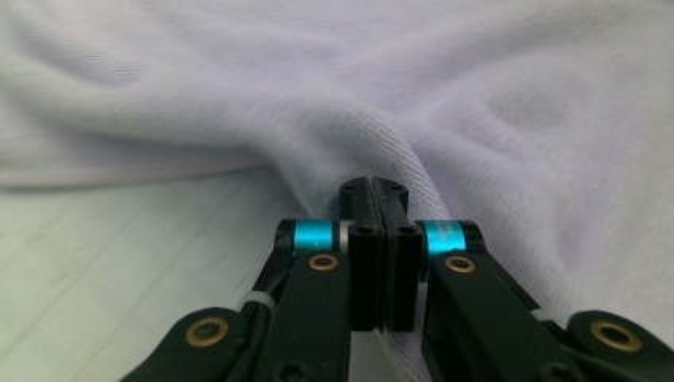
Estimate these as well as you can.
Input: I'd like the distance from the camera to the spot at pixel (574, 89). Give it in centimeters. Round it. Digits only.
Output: 15
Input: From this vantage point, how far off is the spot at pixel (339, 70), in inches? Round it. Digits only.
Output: 6
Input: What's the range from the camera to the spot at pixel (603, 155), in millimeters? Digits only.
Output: 133
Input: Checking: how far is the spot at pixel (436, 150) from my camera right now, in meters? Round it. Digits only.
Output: 0.11
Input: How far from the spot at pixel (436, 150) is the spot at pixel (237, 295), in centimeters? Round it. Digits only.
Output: 8
